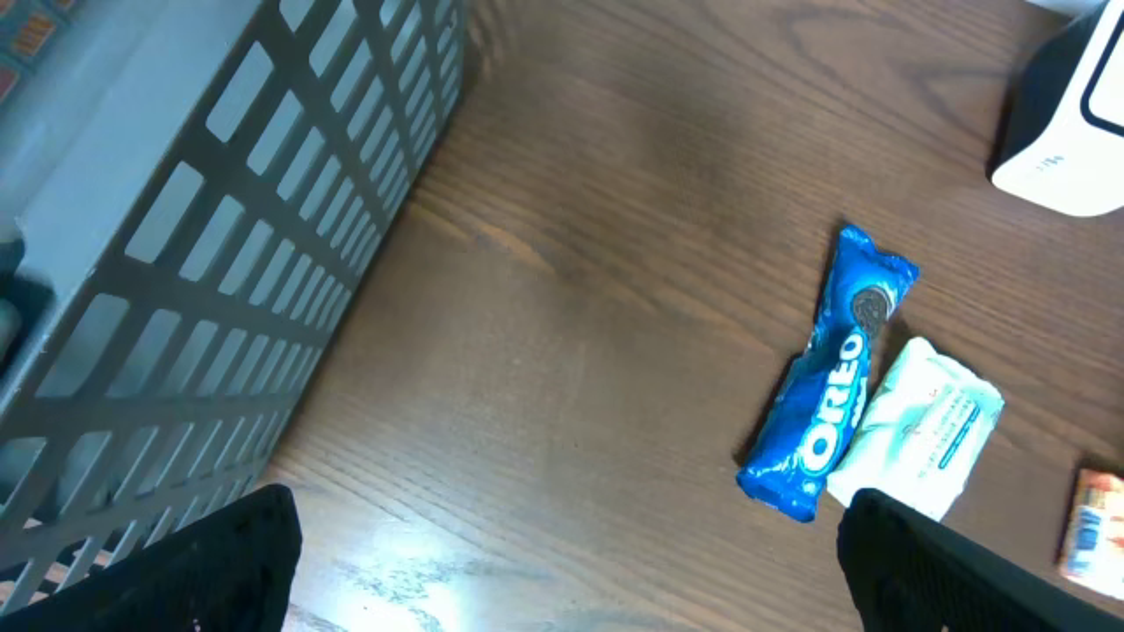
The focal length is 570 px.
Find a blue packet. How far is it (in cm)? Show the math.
Pixel: (821, 401)
Edges: (774, 506), (880, 254)
Size in pixels = sqrt((880 - 774)**2 + (506 - 254)**2) = 273 px
True size ~ 17.9 cm
Depth = focal length * true size / size in pixels = 570 * 17.9 / 273 = 37.4 cm
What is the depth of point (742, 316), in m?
0.390
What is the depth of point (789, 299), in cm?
39.5
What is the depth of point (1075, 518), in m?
0.391
